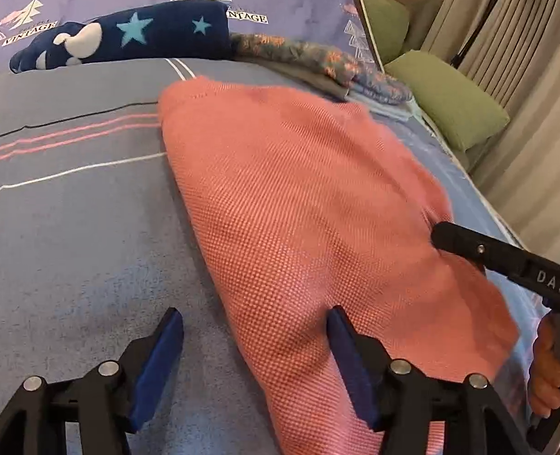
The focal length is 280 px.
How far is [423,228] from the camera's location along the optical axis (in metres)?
0.18

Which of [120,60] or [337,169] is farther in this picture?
[120,60]

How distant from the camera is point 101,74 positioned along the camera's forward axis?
24.0cm

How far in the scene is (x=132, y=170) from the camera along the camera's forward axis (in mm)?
159

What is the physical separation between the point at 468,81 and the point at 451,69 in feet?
0.34

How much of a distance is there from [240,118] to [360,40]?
3.247ft

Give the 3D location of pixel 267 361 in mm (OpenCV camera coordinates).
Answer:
(-4, 50, 97)

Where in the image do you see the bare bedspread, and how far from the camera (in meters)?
(29, 240), 0.107 meters

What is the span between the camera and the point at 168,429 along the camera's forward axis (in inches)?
3.26

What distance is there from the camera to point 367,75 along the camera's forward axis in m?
0.31

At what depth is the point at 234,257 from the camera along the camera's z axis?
11.6cm

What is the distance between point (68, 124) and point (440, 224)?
29.0 centimetres

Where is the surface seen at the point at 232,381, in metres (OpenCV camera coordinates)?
(-0.019, 0.064, 0.105)

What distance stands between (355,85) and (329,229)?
0.24 m

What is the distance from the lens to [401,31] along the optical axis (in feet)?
3.45

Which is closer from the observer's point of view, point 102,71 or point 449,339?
point 449,339

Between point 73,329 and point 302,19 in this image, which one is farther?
point 302,19

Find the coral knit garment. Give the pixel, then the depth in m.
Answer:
(305, 217), 0.135 m

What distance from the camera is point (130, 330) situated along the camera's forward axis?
10.3 cm
